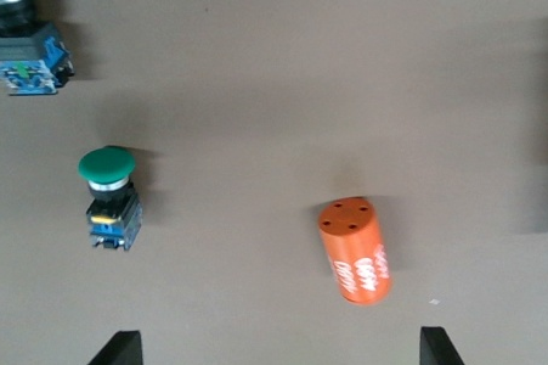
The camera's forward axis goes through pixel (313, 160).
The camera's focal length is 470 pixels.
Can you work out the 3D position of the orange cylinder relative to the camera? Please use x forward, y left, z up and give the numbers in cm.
(35.3, -2.7, -4.8)

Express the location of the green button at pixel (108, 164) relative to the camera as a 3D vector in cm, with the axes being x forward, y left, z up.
(34.4, 15.0, -0.3)

